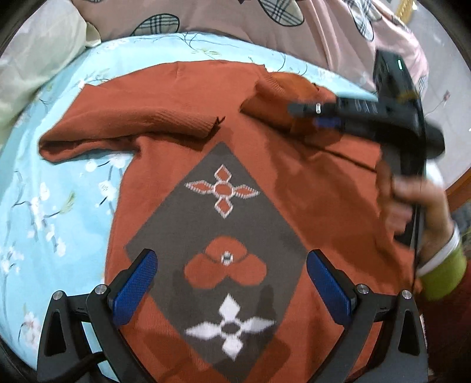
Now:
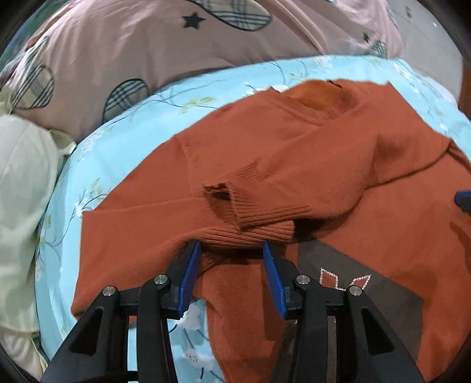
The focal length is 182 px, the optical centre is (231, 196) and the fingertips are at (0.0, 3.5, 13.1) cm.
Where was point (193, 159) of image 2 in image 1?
[180, 78]
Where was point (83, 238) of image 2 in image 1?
[76, 99]
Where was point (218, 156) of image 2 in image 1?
[197, 83]
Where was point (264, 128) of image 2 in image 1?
[239, 82]
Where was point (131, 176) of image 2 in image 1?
[133, 74]
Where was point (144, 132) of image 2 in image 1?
[158, 53]
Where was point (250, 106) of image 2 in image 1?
[239, 68]
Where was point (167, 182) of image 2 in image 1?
[155, 84]
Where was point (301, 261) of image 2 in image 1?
[210, 154]
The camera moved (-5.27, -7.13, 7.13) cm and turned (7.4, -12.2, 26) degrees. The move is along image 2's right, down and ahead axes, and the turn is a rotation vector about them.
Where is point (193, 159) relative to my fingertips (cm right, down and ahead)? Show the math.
In image 1: (180, 78)
Lens distortion: too large to triangulate
Depth ≈ 21.5 cm
Right of the camera ≈ -4.6 cm
Down from the camera ≈ -4.6 cm
Offset = (right, down, depth) − fingertips = (-4.6, -4.6, 21.5) − (0.0, 3.5, 13.1) = (-4.6, -8.1, 8.4) cm
Between the fingers? no
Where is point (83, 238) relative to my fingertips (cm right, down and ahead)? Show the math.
In image 1: (76, 99)
Lens distortion: too large to triangulate
Depth ≈ 18.2 cm
Right of the camera ≈ -20.4 cm
Down from the camera ≈ 5.7 cm
Offset = (right, down, depth) − fingertips = (-20.4, 5.7, 18.2) − (0.0, 3.5, 13.1) = (-20.4, 2.2, 5.1) cm
Between the fingers? no
